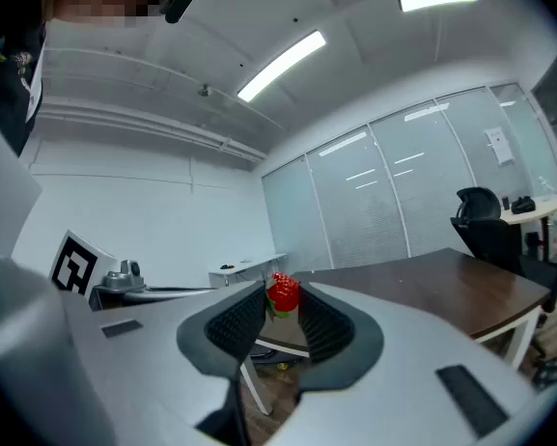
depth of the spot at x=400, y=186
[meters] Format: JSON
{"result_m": 1.42}
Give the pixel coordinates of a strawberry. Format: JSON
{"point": [283, 293]}
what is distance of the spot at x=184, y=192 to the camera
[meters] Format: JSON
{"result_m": 1.99}
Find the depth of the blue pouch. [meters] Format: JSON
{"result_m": null}
